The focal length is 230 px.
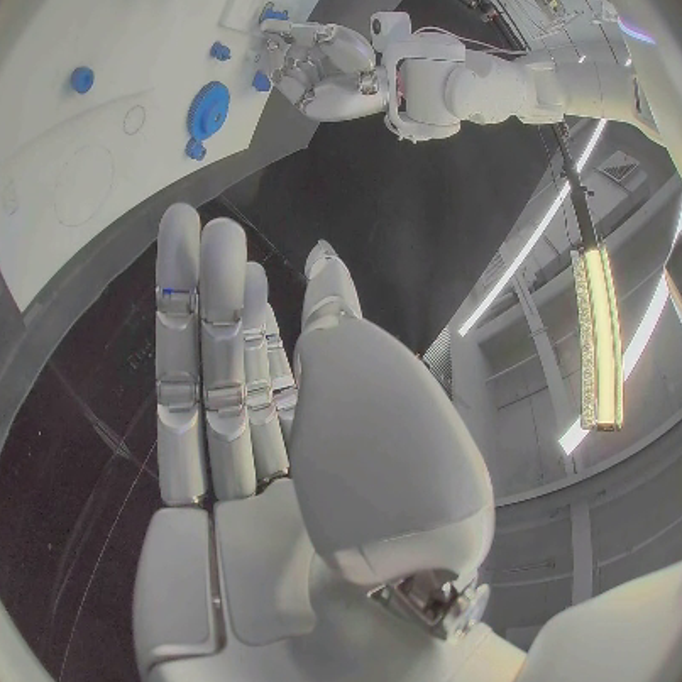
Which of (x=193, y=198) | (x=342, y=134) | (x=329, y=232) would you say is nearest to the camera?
(x=193, y=198)

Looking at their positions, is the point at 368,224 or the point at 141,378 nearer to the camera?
the point at 141,378

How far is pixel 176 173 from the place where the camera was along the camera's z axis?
8.32 inches

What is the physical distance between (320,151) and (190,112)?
830mm

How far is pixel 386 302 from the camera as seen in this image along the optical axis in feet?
4.02

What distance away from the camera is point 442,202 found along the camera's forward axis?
3.275 ft

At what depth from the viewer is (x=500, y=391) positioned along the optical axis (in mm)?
2373

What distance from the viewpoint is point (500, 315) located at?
2.47 meters

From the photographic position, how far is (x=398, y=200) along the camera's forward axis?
98.7 cm

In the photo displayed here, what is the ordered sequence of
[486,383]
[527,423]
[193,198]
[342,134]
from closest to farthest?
[193,198] < [342,134] < [527,423] < [486,383]

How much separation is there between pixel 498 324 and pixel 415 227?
7.056 feet

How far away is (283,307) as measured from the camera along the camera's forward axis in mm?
856

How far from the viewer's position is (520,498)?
1312mm

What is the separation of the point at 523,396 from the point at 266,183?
9.614ft

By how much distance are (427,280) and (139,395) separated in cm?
132.3

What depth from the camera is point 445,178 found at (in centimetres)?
94.5

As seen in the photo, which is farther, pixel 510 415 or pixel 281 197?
pixel 510 415

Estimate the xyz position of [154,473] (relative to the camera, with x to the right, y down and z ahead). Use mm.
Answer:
(-547, 317, 497)

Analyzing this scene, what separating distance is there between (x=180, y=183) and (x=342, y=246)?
2.890ft

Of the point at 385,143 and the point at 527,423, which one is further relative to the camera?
the point at 527,423

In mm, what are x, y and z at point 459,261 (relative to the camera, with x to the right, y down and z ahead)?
(656, -349, 1142)

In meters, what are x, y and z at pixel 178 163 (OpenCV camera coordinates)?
(-0.196, -0.173, 0.202)

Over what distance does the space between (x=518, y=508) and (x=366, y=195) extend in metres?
2.06
